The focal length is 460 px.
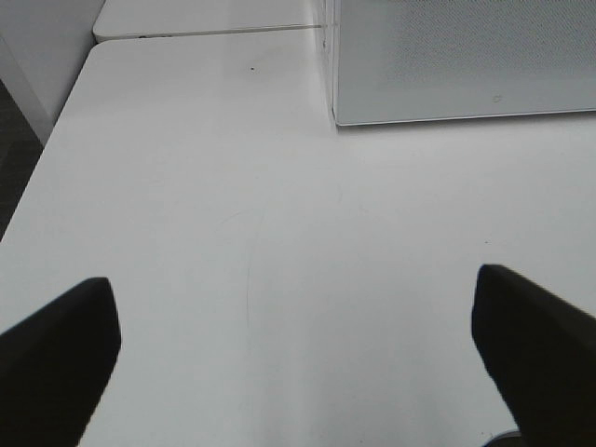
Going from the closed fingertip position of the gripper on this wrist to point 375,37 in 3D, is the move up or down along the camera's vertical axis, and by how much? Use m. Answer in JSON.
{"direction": "up", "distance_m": 0.191}

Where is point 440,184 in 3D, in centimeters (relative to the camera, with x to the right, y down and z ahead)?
(15.0, -1.9, 47.8)

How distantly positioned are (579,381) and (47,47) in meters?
0.682

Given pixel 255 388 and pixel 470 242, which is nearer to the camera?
pixel 255 388

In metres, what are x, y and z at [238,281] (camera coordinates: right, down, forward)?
(-0.052, 0.071, 0.417)

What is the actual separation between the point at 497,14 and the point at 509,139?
143mm

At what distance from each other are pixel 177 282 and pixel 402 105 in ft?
0.994

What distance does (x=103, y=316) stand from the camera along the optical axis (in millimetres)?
113

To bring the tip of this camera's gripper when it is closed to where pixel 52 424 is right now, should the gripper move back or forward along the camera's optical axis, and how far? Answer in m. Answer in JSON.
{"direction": "back", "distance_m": 0.029}

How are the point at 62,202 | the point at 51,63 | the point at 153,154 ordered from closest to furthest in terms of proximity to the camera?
the point at 62,202 < the point at 153,154 < the point at 51,63

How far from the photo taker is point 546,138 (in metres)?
0.513

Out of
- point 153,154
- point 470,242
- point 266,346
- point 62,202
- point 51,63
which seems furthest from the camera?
point 51,63

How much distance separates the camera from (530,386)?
98mm

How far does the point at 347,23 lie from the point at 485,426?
1.154 ft

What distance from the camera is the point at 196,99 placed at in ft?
1.991

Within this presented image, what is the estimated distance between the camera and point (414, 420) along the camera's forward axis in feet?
1.088

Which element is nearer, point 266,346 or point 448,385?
point 448,385

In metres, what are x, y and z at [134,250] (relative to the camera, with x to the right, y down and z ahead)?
(-0.157, 0.046, 0.448)

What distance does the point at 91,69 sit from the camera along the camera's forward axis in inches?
26.38

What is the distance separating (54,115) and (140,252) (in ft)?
0.940

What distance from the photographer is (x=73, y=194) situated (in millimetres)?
504

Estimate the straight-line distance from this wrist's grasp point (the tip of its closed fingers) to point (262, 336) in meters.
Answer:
0.273

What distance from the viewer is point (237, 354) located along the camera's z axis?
0.372m

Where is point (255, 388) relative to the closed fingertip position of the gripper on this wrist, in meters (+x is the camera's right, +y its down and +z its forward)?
(-0.031, 0.110, 0.232)

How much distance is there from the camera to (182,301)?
0.407 meters

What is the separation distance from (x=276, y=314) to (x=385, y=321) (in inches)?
3.61

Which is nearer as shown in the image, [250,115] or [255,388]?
[255,388]
